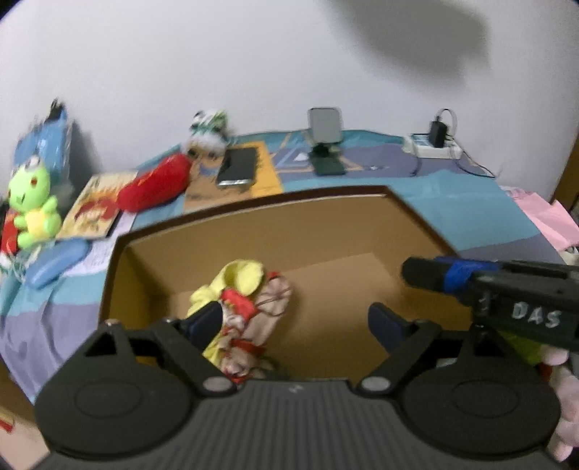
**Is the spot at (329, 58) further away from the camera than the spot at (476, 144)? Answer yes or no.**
No.

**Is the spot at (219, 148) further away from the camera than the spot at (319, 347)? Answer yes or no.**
Yes.

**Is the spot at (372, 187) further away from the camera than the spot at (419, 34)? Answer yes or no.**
No.

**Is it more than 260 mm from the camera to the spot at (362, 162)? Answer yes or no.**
Yes.

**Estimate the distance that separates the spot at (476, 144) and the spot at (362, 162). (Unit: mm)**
505

